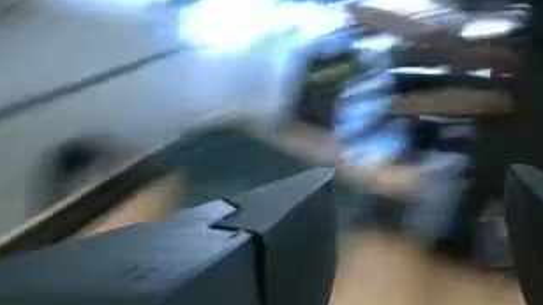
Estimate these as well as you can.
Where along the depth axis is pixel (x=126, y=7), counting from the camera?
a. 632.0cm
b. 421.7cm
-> b
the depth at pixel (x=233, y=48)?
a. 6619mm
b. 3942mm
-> b
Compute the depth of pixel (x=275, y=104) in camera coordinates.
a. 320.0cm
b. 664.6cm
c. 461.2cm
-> a
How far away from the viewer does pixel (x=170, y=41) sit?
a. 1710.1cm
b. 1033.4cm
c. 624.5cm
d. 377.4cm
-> d
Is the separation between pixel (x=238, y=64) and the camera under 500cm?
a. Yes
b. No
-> a
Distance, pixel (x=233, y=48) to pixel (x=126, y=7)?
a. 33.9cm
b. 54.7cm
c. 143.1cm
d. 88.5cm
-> d
